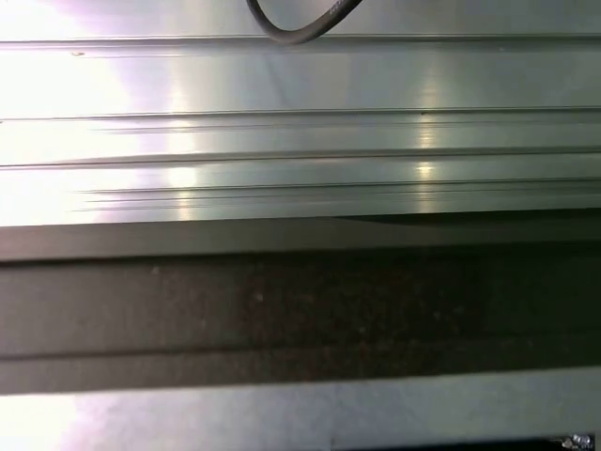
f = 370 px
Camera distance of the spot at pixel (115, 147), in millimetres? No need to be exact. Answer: It's about 231 mm away.
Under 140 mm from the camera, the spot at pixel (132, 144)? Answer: No.
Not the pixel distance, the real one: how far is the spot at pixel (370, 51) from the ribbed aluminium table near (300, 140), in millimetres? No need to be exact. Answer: Best guess: 66 mm.
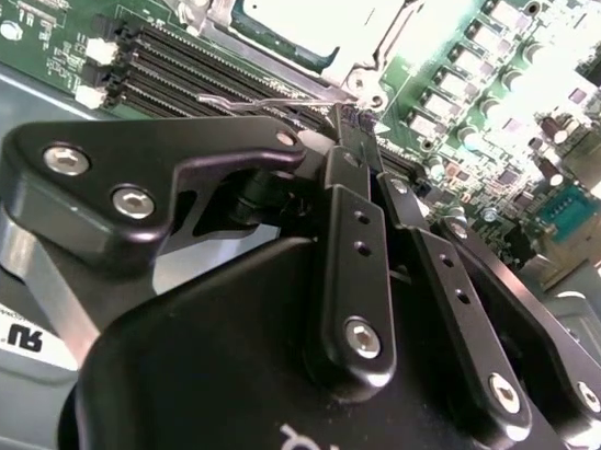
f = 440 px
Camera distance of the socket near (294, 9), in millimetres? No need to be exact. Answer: It's about 158 mm away.
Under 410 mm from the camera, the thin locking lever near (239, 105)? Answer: Yes.
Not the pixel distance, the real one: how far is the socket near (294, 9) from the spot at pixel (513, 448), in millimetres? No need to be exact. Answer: Best guess: 150 mm.
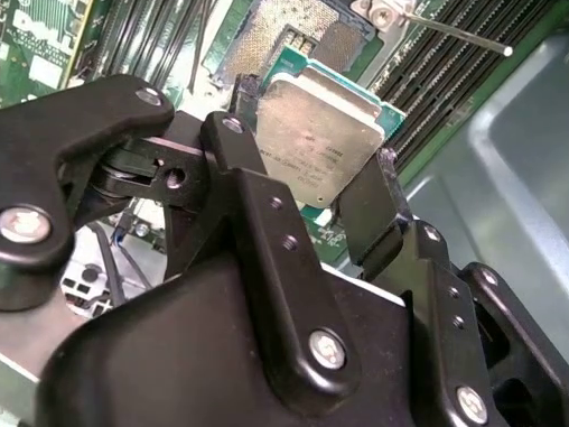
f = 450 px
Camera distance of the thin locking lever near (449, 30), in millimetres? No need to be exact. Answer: It's about 152 mm away.
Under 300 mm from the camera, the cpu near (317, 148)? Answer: Yes.
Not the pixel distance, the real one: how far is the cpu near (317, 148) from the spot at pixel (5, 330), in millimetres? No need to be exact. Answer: Best guess: 110 mm.
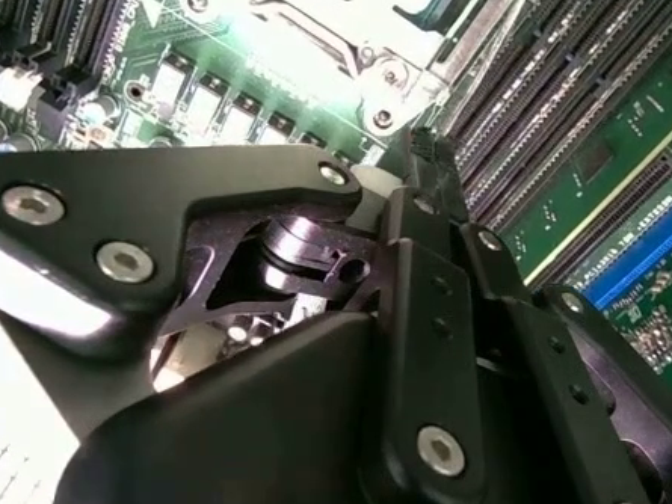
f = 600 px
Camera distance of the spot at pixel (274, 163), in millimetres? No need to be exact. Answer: It's about 112 mm away.
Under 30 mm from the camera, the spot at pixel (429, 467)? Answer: No.
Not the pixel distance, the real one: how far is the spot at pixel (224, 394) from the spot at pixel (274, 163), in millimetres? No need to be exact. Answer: Best guess: 54 mm.
